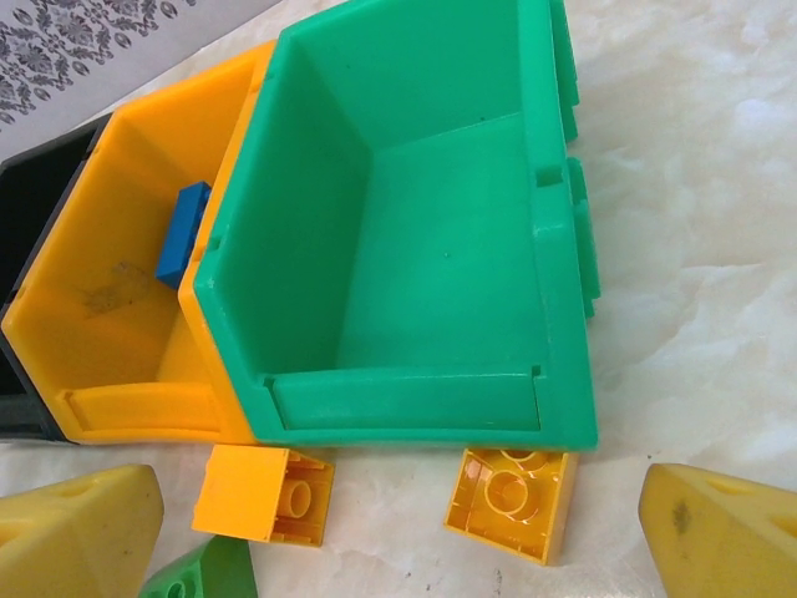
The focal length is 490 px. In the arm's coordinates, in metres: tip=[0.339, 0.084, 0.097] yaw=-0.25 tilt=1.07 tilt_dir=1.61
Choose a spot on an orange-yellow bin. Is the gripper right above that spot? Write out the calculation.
Orange-yellow bin: pixel (125, 312)
Where the gripper would land: (506, 530)
Error right in the picture ≈ -0.188 m
Error up in the picture ≈ 0.115 m
Picture right, in the arm's axes = (cos(yaw), sin(yaw)) = (cos(-0.25), sin(-0.25)) = (0.969, -0.247)
Picture up, in the arm's axes = (-sin(yaw), cos(yaw)) = (0.247, 0.969)
Move = error right * picture right + error up * picture up = -0.188 * (0.969, -0.247) + 0.115 * (0.247, 0.969) = (-0.154, 0.158) m
Goal = tip + move = (0.339, 0.084) + (-0.154, 0.158) = (0.185, 0.242) m
Distance to move = sqrt((-0.154)^2 + 0.158^2) = 0.221 m
Lined up (within 0.02 m)? 0.221 >= 0.02, so no
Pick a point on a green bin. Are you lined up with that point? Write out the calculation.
Green bin: pixel (411, 237)
Where the gripper would land: (506, 530)
Error right in the picture ≈ -0.034 m
Error up in the picture ≈ 0.133 m
Picture right, in the arm's axes = (cos(yaw), sin(yaw)) = (cos(-0.25), sin(-0.25)) = (0.969, -0.247)
Picture up, in the arm's axes = (-sin(yaw), cos(yaw)) = (0.247, 0.969)
Move = error right * picture right + error up * picture up = -0.034 * (0.969, -0.247) + 0.133 * (0.247, 0.969) = (0.000, 0.137) m
Goal = tip + move = (0.339, 0.084) + (0.000, 0.137) = (0.339, 0.221) m
Distance to move = sqrt(0.000^2 + 0.137^2) = 0.137 m
Lined up (within 0.02 m)? 0.137 >= 0.02, so no
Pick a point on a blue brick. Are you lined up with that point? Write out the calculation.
Blue brick: pixel (184, 231)
Where the gripper would land: (506, 530)
Error right in the picture ≈ -0.157 m
Error up in the picture ≈ 0.159 m
Picture right, in the arm's axes = (cos(yaw), sin(yaw)) = (cos(-0.25), sin(-0.25)) = (0.969, -0.247)
Picture up, in the arm's axes = (-sin(yaw), cos(yaw)) = (0.247, 0.969)
Move = error right * picture right + error up * picture up = -0.157 * (0.969, -0.247) + 0.159 * (0.247, 0.969) = (-0.113, 0.193) m
Goal = tip + move = (0.339, 0.084) + (-0.113, 0.193) = (0.226, 0.277) m
Distance to move = sqrt((-0.113)^2 + 0.193^2) = 0.224 m
Lined up (within 0.02 m)? 0.224 >= 0.02, so no
